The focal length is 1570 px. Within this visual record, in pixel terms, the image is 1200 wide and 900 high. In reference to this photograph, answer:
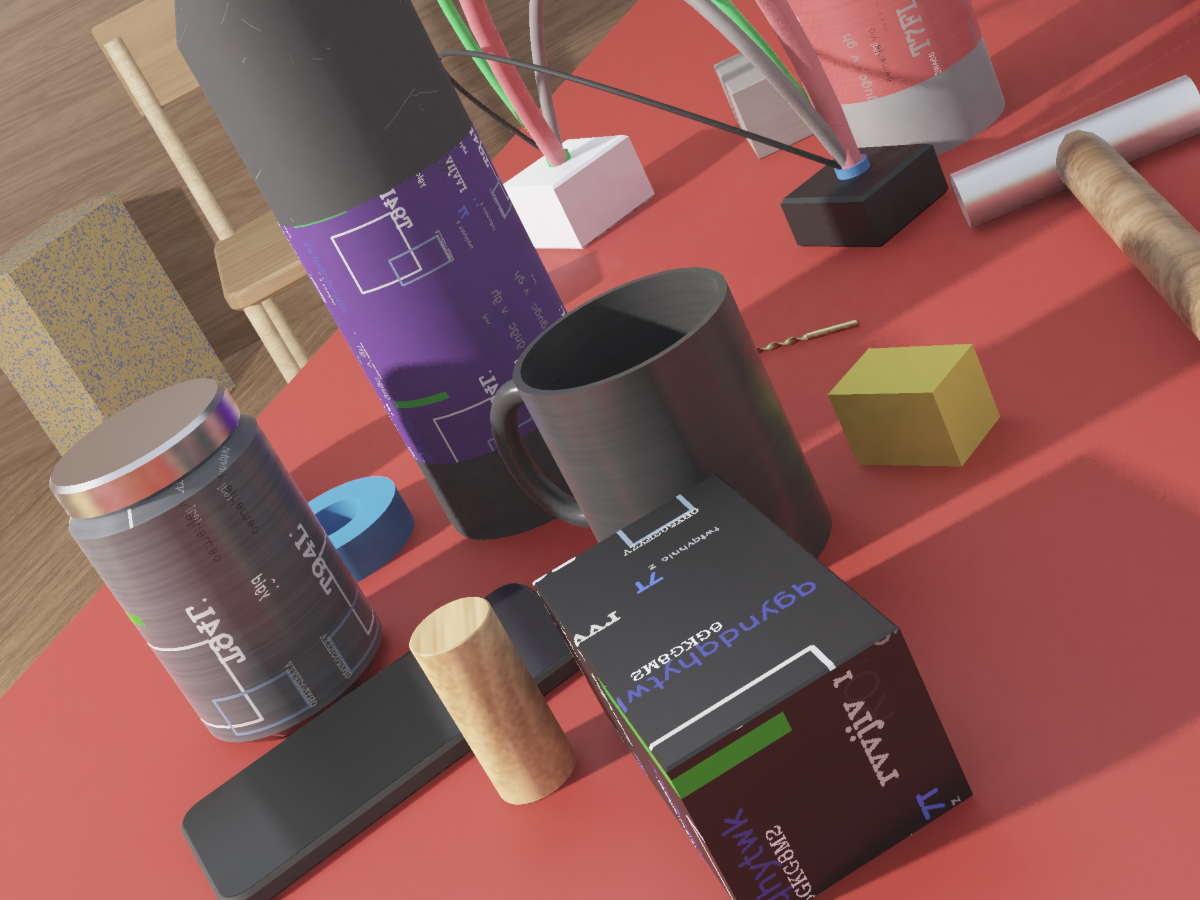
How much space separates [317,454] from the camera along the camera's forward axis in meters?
0.85

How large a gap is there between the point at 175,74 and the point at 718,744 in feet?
7.81

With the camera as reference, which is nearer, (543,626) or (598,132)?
(543,626)

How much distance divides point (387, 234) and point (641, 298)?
0.11 meters

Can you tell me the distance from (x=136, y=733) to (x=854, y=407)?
329mm

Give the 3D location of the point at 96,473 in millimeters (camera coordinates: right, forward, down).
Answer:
(-179, 558, 8)

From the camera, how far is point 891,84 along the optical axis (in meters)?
0.81

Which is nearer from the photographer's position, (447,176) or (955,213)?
(447,176)

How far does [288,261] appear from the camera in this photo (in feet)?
7.62

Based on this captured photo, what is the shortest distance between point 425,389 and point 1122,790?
331 mm

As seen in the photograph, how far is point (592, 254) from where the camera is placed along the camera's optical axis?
929 mm

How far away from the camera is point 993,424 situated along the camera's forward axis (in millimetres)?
571

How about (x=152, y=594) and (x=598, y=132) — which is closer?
(x=152, y=594)

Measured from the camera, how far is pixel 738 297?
776 mm

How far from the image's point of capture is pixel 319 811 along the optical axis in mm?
533

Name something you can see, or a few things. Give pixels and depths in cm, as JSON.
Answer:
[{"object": "phone", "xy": [350, 765], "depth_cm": 54.9}, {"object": "cylinder", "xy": [493, 700], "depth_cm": 48.2}]

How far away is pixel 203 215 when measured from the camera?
363.7 cm

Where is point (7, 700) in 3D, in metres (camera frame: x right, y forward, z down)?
(-0.282, 0.748, 0.119)
